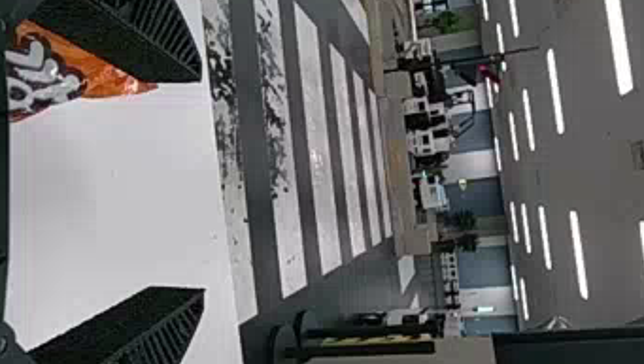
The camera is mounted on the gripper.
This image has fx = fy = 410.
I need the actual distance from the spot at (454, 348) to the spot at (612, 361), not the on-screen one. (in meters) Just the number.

1.48

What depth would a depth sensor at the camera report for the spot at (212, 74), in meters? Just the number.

2.11

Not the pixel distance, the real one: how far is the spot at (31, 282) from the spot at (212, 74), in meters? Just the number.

1.87

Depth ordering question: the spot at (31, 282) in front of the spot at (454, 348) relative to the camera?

Yes

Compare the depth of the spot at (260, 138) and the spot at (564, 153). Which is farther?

spot at (564, 153)

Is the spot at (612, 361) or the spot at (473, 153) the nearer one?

spot at (612, 361)

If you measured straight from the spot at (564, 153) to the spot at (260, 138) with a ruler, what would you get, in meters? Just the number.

5.20

